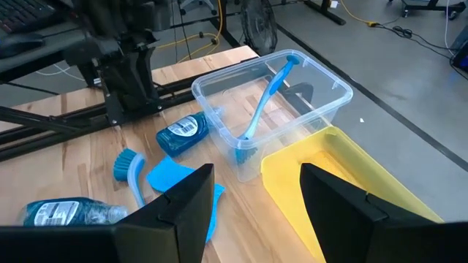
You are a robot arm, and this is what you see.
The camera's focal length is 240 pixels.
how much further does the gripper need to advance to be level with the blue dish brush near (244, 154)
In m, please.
0.239 m more.
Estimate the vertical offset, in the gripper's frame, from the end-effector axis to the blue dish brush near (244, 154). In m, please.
Go 0.109 m down.
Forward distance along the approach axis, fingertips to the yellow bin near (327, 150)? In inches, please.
That'd be 14.1 in.
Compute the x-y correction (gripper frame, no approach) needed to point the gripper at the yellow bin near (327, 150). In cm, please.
Shift 17.5 cm to the right and 15.7 cm down.
